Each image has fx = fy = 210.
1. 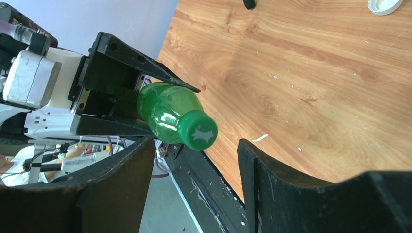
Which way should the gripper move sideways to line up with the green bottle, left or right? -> left
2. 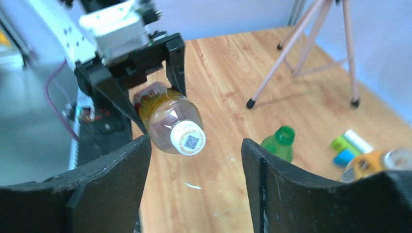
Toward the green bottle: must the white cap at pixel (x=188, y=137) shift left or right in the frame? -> right
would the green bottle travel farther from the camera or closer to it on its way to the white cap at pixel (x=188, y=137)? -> closer
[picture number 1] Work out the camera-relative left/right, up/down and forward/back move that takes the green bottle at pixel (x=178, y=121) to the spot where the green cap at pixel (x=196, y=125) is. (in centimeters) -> right by 1.6 cm; down by 0.3 cm; back by 1.6 cm
